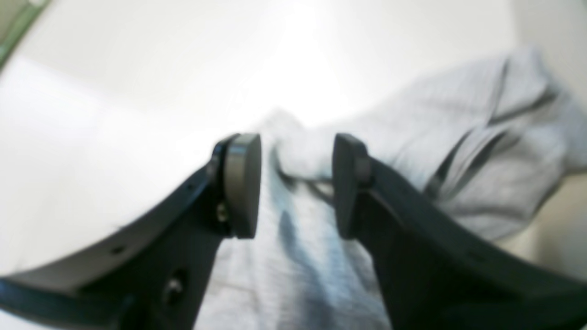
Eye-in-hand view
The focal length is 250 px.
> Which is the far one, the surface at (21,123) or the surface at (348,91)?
the surface at (21,123)
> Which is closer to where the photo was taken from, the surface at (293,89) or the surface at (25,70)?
the surface at (293,89)
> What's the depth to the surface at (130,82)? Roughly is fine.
300 millimetres
